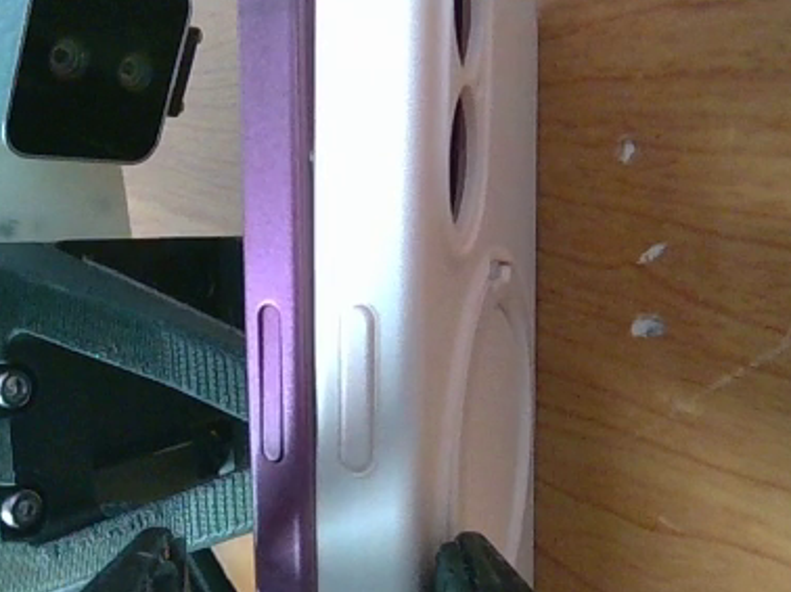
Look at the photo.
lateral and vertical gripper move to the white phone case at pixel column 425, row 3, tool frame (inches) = 0.4 to the right, 2.4 up
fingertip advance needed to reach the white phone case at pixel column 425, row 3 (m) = 0.015
